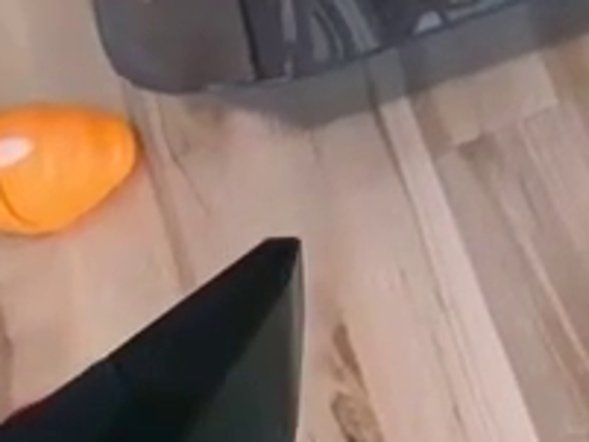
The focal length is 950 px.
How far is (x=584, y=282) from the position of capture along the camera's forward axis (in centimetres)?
27.8

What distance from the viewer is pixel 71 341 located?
0.340m

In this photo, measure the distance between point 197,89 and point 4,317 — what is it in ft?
0.473

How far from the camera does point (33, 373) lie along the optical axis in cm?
34.4

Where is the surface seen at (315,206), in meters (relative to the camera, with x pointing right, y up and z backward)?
(0.008, 0.005, -0.313)

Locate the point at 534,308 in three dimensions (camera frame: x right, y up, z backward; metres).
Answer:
(0.072, -0.026, -0.282)

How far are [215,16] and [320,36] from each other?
0.118ft

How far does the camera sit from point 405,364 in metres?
0.295

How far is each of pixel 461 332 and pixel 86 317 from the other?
131mm

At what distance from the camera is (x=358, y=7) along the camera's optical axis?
12.39 inches

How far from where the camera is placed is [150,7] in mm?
276

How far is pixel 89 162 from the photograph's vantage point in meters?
0.324

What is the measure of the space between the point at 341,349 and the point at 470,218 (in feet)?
0.189

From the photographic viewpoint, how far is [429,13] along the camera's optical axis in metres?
0.305

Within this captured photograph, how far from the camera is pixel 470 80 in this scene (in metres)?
0.297

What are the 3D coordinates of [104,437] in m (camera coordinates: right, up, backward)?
(-0.012, -0.014, -0.066)

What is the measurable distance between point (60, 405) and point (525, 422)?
0.230m
